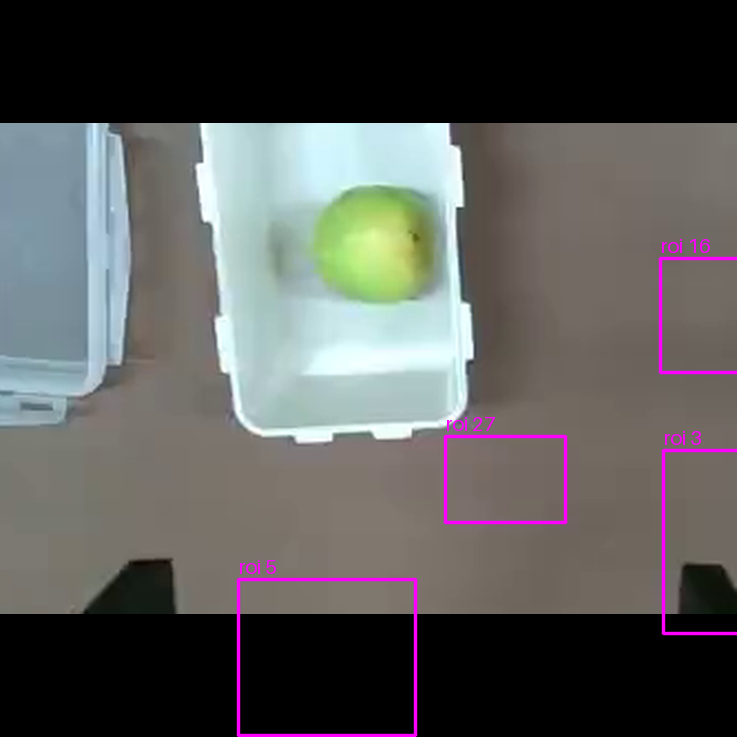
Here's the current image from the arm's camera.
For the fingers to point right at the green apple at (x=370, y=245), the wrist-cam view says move up.
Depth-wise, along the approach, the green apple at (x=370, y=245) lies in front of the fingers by 41.4 centimeters.
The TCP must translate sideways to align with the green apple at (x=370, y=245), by 6.9 centimeters left.
